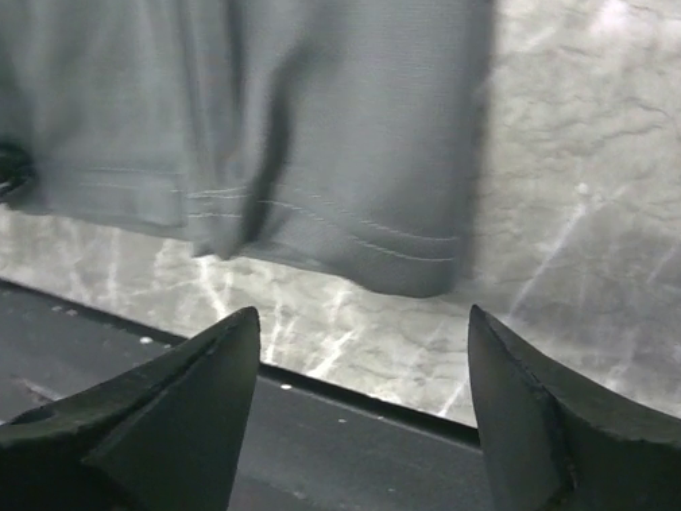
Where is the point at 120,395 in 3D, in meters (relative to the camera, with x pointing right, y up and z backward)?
(-0.035, -0.023, -0.088)

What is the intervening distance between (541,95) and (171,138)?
12.8 cm

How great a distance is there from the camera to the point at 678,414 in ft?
0.465

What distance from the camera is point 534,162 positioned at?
0.436ft

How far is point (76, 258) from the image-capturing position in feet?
0.844

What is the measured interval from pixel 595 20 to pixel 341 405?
0.156 metres

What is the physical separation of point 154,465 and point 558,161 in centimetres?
11.1

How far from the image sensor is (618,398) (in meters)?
0.083

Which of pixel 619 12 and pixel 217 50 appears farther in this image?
pixel 217 50

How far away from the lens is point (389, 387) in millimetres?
193

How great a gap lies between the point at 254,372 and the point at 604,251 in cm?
9.8

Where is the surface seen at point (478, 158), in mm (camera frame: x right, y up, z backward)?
(37, 26, -140)

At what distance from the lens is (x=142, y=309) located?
0.249 metres

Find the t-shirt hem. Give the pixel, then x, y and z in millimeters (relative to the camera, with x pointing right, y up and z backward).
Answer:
[367,240], at (9, 5, -168)

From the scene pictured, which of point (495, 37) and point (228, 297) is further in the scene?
point (228, 297)

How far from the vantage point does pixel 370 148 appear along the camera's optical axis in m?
0.155

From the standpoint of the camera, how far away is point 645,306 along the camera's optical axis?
5.27 inches

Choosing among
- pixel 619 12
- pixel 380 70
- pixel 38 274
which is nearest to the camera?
pixel 619 12
